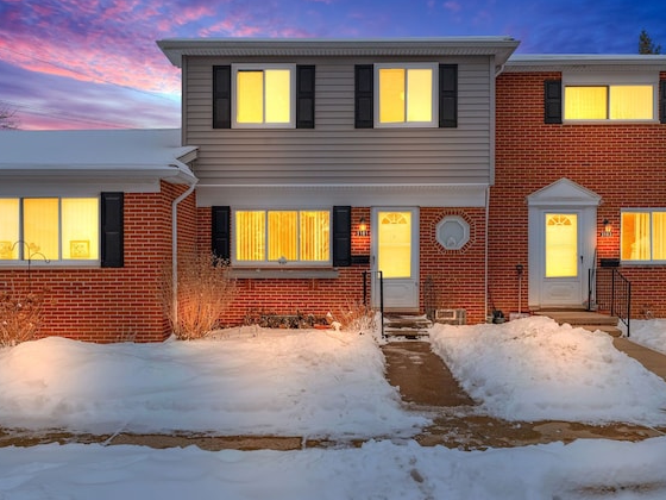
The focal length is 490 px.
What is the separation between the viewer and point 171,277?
9304 millimetres

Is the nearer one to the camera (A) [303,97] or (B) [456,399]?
(B) [456,399]

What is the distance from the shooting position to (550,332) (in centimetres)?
798

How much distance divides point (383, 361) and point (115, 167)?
582cm

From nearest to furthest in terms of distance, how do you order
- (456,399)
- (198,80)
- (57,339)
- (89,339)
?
(456,399) → (57,339) → (89,339) → (198,80)

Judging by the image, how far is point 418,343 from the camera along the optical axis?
927 cm

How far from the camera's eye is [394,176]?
1067 cm

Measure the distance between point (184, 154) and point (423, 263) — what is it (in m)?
5.58

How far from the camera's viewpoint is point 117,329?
29.8 feet

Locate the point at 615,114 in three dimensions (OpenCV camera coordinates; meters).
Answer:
(6.55, -3.13, 11.34)

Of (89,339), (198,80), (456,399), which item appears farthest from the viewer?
(198,80)

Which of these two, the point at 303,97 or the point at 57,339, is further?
the point at 303,97

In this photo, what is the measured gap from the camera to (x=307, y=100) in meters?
10.7

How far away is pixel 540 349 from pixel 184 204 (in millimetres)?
7359

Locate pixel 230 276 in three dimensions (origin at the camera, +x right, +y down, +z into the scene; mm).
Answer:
(-2175, 565, 10341)

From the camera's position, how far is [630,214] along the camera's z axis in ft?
37.3

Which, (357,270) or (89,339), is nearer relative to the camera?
(89,339)

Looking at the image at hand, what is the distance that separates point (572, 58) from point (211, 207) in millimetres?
8855

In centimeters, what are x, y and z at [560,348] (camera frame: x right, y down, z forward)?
(340, 146, 729)

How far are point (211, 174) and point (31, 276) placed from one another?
13.1 feet

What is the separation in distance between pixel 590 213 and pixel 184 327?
9238 millimetres

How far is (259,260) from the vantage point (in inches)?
432

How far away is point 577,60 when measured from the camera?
36.4ft
